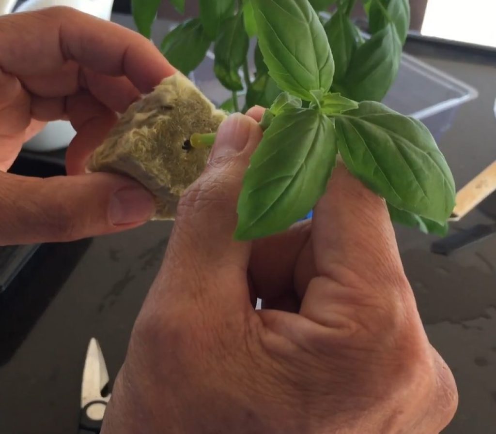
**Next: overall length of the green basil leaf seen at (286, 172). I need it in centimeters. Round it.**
5 centimeters

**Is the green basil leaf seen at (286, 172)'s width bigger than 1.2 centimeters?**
yes

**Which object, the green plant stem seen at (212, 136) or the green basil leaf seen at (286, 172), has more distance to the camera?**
the green plant stem

